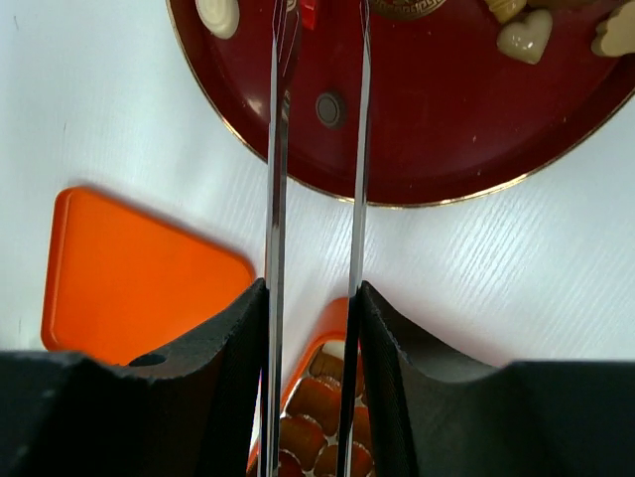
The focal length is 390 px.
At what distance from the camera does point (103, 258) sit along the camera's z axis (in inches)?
13.64

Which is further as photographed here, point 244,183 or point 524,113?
point 244,183

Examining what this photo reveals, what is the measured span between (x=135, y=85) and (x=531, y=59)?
0.273 meters

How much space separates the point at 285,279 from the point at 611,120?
24.8cm

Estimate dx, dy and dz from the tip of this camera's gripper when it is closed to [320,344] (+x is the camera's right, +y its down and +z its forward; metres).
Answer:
(0.004, 0.054, 0.115)

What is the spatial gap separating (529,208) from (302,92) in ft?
0.571

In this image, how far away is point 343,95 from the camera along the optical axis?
0.261 m

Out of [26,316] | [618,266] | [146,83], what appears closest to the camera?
[618,266]

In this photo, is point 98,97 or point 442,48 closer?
point 442,48

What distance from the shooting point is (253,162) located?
0.292 m

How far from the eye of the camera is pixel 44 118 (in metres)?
0.316

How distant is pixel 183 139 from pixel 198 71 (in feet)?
0.197

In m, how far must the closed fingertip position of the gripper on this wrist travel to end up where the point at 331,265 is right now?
0.157

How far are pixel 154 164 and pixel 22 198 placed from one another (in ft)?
0.461

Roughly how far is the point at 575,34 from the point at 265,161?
0.663 ft

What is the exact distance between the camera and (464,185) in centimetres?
25.3

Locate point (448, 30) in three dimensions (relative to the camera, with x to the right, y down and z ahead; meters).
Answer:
(0.081, -0.129, 0.239)

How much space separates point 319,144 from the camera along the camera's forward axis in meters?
0.274

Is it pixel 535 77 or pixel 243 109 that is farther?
pixel 243 109

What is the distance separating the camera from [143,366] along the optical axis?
40 millimetres

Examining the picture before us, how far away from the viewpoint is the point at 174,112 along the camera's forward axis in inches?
11.52

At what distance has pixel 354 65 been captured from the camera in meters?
0.255

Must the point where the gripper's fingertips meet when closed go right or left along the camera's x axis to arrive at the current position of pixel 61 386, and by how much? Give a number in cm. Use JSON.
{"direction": "left", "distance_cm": 1.9}

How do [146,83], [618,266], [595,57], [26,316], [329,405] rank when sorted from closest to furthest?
[595,57] → [618,266] → [146,83] → [329,405] → [26,316]

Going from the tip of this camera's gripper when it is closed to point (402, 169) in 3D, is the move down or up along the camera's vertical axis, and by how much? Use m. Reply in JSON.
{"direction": "up", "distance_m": 0.065}

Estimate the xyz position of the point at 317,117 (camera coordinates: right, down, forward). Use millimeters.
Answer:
(-1, -79, 255)

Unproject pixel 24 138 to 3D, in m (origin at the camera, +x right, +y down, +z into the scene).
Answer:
(-0.249, -0.084, 0.325)
